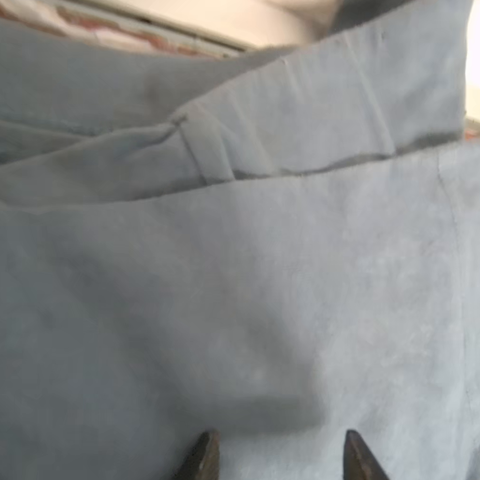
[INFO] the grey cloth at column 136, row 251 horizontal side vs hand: Left.
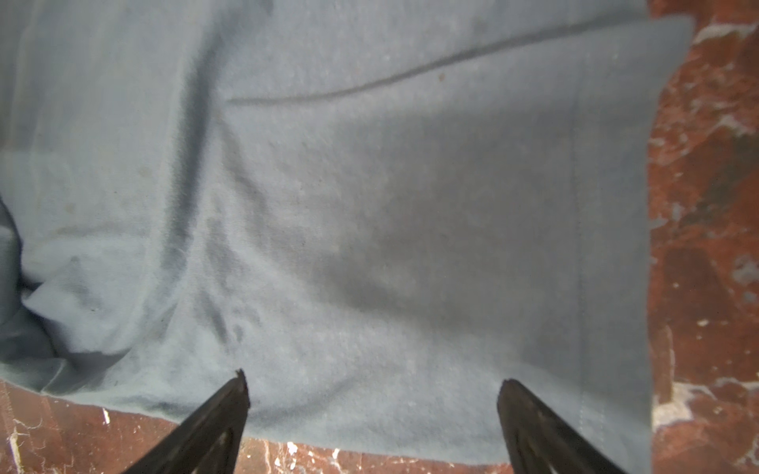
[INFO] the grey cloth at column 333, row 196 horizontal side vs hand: Left.
